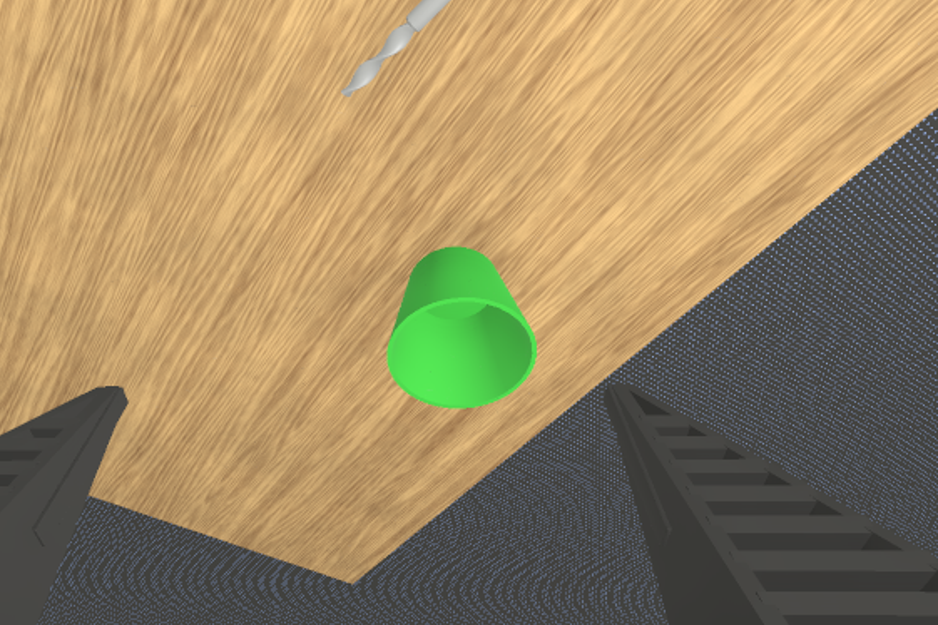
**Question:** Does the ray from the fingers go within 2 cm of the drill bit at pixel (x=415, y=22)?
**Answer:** No.

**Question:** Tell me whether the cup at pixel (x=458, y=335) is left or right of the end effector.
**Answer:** Right.

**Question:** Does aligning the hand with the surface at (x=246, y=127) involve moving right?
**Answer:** No.

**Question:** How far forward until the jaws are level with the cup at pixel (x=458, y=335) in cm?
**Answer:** About 25 cm.

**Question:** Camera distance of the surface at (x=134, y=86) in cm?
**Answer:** About 34 cm.

